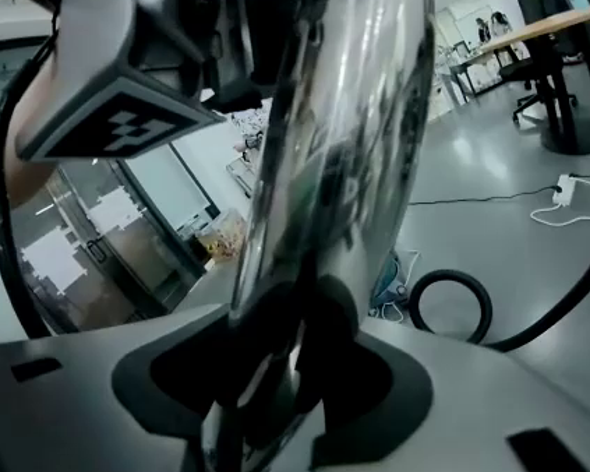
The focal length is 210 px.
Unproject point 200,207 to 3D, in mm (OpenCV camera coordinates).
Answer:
(-1519, -437, 3146)

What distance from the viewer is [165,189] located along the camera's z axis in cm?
265.5

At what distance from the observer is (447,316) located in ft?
2.471

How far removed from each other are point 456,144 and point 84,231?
3928 mm

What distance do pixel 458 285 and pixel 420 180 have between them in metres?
1.149

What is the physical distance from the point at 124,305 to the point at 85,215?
1.064m

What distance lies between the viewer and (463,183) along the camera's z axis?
1.268 metres

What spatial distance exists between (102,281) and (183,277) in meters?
0.999

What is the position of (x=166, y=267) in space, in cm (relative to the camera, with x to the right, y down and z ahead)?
(-158.2, 43.1, 236.2)

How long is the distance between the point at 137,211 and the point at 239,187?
174.5 centimetres

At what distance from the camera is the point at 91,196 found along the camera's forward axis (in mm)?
1716

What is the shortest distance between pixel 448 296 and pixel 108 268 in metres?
2.785

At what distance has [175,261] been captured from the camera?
2482 millimetres

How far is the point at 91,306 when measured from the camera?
1.529 m

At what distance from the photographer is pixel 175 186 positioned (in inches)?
110.66

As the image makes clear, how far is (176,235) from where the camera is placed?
250.6 centimetres

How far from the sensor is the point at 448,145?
5.926 feet

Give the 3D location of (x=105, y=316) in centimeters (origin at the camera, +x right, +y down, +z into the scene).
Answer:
(-188.3, 89.5, 162.7)

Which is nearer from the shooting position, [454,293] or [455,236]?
[454,293]
